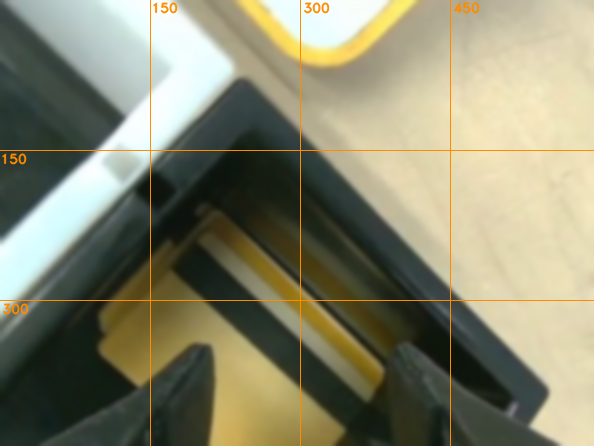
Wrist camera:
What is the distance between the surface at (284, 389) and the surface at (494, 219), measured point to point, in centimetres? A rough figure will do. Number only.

12

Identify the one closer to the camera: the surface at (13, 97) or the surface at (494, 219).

surface at (13, 97)

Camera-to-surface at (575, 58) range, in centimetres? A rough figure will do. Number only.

28

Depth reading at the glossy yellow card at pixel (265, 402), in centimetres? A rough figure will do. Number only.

21

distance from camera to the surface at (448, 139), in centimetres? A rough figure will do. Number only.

26

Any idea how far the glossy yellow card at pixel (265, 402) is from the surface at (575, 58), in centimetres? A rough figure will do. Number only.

20

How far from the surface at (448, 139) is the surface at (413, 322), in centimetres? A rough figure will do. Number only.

11

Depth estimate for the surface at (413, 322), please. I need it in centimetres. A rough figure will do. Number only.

17

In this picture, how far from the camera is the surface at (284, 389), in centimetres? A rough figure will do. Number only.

21

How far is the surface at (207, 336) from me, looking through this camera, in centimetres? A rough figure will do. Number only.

21

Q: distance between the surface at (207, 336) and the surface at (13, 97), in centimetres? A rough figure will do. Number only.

9

